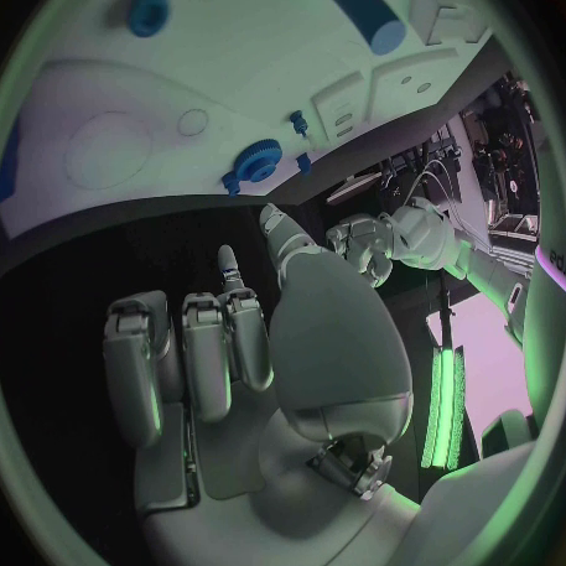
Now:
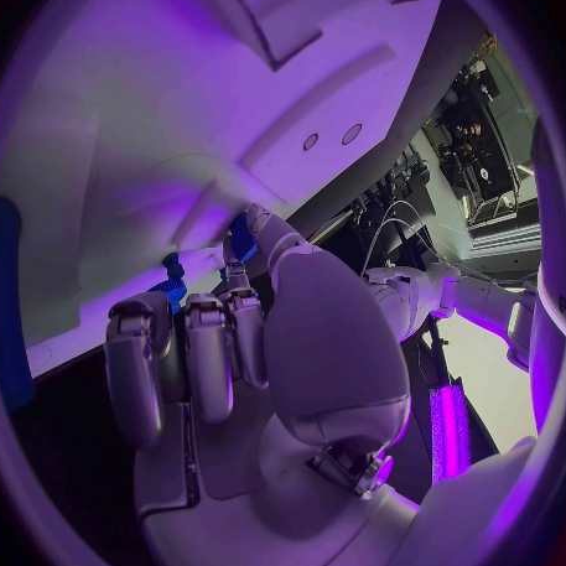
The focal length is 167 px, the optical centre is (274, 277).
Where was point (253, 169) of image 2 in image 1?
[378, 79]
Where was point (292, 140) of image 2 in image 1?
[399, 75]
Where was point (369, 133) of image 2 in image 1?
[429, 93]
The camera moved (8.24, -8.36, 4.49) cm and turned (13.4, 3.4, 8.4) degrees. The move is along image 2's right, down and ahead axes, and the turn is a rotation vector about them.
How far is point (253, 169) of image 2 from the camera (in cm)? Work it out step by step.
Same point in image 1: (378, 79)
Lens distortion: too large to triangulate
Depth ≈ 9.0 cm
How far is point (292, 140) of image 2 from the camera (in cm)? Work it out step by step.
Same point in image 1: (399, 75)
Lens distortion: too large to triangulate
Depth ≈ 8.6 cm
